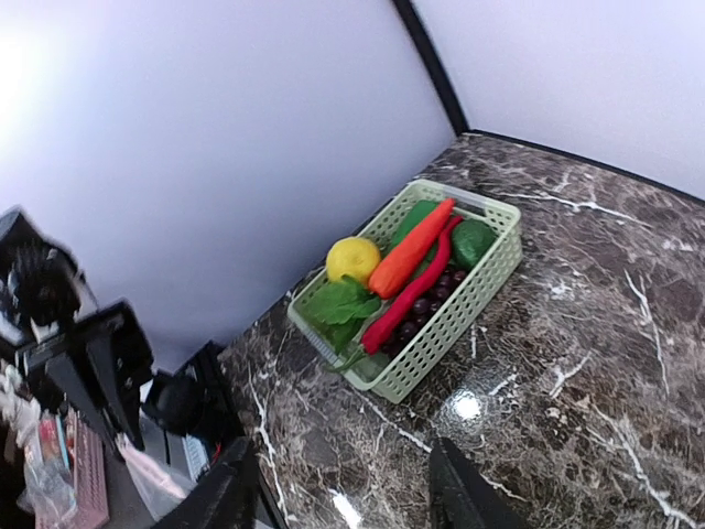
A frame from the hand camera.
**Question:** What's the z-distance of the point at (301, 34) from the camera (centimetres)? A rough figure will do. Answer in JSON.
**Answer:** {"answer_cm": 58}

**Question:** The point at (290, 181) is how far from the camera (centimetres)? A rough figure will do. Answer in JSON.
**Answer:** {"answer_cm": 68}

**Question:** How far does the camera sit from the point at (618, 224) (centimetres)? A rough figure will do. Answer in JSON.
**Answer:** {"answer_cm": 43}

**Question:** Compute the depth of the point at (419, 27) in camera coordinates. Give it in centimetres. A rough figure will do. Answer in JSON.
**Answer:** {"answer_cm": 65}

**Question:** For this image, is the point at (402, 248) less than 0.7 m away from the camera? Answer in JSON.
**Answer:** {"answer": true}

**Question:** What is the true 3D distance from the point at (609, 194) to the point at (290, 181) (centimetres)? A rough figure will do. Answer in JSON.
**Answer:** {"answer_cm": 54}

